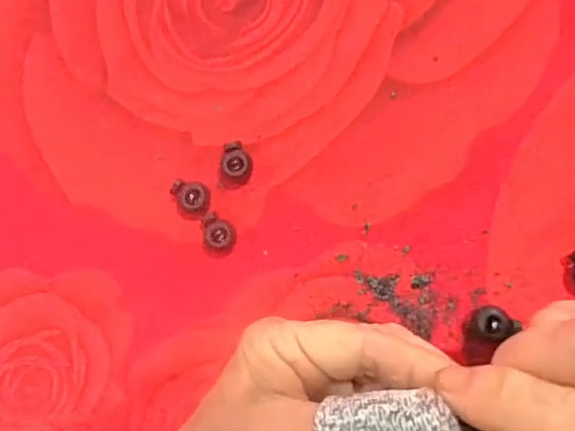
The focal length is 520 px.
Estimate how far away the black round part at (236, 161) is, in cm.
24.9
